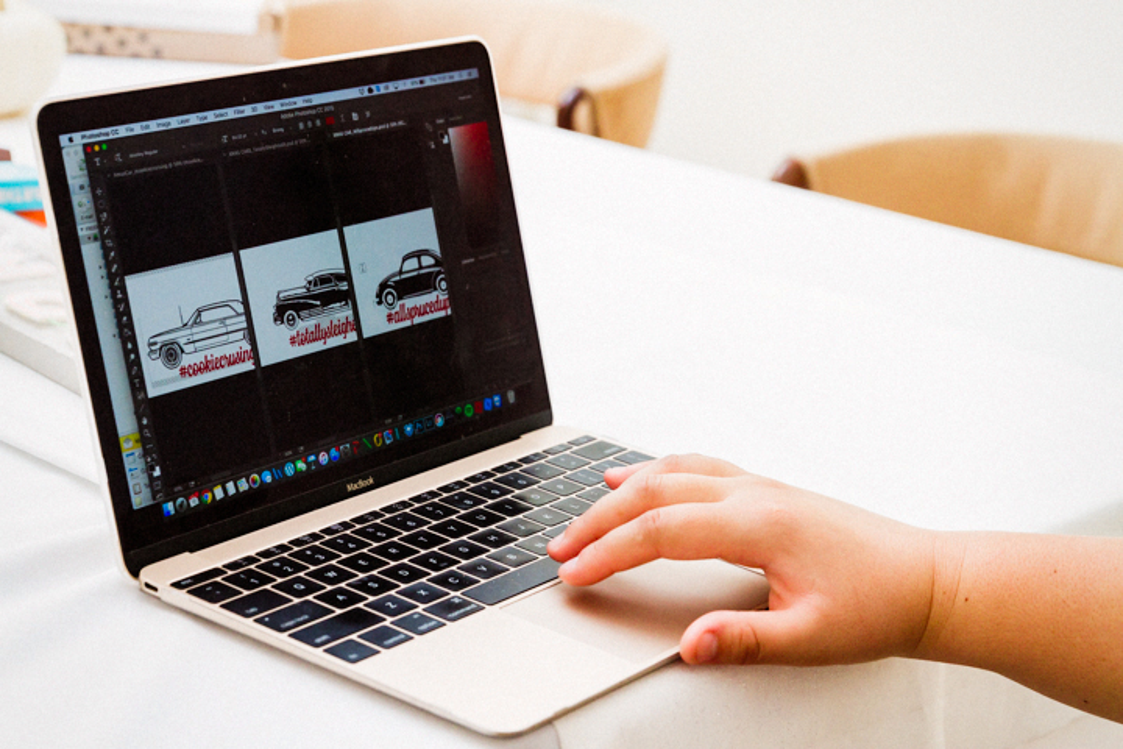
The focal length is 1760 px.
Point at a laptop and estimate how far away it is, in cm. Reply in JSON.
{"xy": [343, 383], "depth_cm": 70.8}
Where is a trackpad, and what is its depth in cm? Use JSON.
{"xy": [644, 606], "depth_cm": 62.3}
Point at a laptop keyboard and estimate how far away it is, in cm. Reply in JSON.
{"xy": [417, 557], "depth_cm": 64.5}
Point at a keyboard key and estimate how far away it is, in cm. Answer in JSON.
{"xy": [515, 582], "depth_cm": 63.2}
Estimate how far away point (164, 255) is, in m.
0.660
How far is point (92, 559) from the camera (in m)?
0.677
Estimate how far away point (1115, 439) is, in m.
0.797
